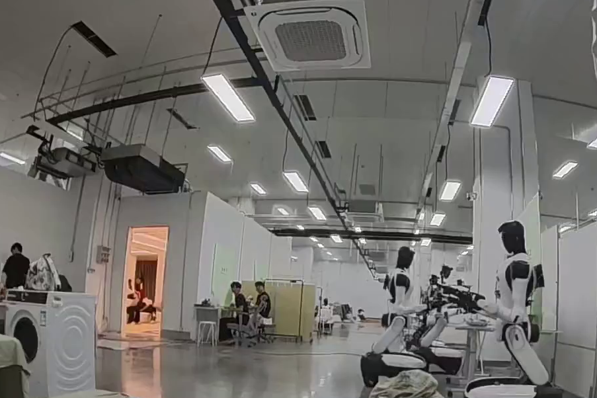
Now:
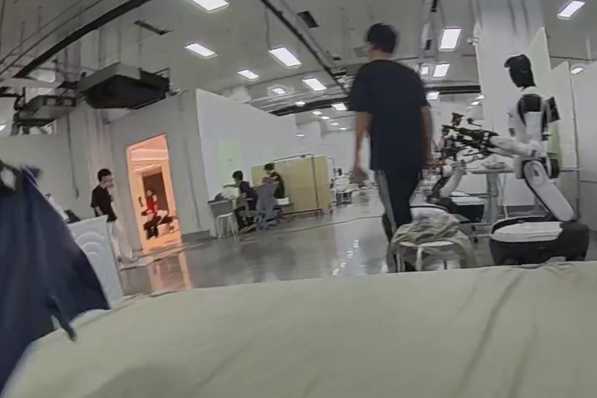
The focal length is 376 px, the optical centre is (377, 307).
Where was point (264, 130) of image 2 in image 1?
[261, 247]
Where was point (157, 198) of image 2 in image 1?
[146, 286]
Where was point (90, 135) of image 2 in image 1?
[99, 204]
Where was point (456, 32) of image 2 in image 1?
[457, 184]
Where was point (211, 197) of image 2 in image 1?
[199, 300]
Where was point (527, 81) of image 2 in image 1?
[518, 247]
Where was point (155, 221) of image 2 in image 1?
[139, 307]
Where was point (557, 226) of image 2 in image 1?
[531, 390]
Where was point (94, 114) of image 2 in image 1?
[109, 185]
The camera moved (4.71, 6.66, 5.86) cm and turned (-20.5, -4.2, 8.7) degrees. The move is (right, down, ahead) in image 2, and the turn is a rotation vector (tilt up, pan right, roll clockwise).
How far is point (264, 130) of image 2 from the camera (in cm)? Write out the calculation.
Same point in image 1: (261, 247)
Lens distortion: too large to triangulate
Estimated depth ≈ 802.8 cm
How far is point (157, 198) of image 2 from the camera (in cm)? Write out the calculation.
Same point in image 1: (146, 286)
Lens distortion: too large to triangulate
Estimated depth ≈ 709.2 cm
